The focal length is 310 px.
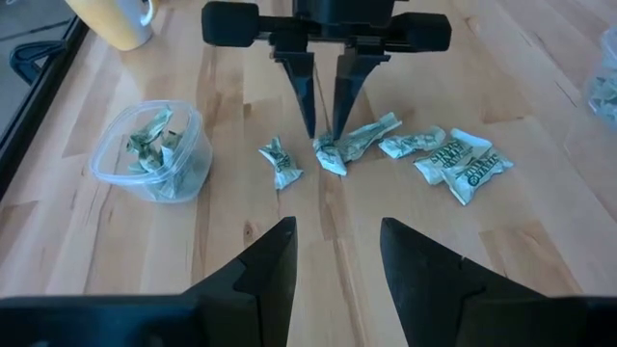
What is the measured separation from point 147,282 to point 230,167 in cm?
12.0

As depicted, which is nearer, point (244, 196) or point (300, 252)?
point (300, 252)

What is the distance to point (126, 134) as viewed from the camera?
294 millimetres

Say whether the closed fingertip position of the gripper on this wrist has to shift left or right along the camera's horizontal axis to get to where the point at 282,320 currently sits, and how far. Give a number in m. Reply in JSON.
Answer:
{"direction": "left", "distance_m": 0.017}

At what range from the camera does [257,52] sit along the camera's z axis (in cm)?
39.3

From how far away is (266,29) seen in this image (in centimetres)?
23.2

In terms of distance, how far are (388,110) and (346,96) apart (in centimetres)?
6.1

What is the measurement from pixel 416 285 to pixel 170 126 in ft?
0.890

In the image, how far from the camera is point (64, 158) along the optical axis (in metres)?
0.351

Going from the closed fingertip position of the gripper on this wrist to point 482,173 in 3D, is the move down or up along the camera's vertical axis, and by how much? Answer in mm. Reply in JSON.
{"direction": "up", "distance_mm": 22}

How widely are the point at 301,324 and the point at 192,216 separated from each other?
0.134m

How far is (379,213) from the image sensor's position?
0.245 m

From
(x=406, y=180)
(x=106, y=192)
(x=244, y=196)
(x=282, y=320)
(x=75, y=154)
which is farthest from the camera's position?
(x=75, y=154)

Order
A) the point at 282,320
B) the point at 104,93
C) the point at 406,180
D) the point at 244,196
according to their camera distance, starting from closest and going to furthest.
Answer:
1. the point at 282,320
2. the point at 406,180
3. the point at 244,196
4. the point at 104,93

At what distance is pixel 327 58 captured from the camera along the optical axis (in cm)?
36.0

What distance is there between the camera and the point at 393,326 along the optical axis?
200 millimetres

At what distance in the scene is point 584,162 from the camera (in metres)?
0.236

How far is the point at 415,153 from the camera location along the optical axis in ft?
0.876

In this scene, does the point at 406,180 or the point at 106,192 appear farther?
the point at 106,192

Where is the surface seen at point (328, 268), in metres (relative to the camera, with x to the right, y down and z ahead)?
(0.012, 0.067, 0.229)

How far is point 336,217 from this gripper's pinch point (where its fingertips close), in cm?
14.1

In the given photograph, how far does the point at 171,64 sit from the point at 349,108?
28.3 centimetres

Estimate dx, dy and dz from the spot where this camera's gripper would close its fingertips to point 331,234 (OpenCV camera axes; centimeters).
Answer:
(0.5, 2.6, 13.3)

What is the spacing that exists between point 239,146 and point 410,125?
0.540ft

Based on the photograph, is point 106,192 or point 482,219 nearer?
point 482,219

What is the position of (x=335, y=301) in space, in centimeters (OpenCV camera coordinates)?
(1.6, 8.6, 21.5)

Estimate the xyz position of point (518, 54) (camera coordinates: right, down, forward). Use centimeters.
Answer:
(20.7, -12.3, 31.0)
